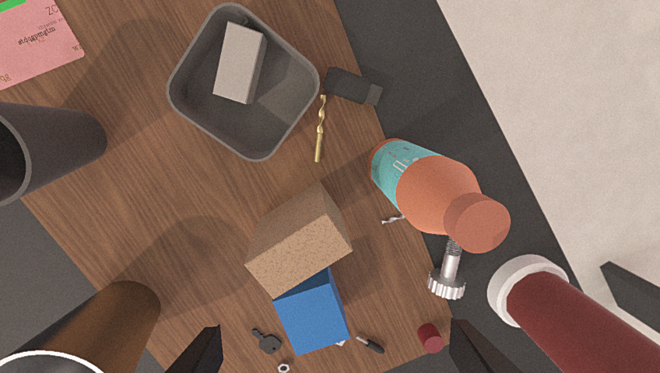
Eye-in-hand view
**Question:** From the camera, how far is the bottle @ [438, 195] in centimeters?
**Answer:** 17.0 cm.

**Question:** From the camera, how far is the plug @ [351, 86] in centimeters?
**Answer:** 25.9 cm.

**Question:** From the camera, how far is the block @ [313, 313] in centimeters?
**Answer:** 28.5 cm.

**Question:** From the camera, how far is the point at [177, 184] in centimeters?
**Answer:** 28.4 cm.

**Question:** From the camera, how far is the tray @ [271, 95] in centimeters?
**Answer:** 26.6 cm.

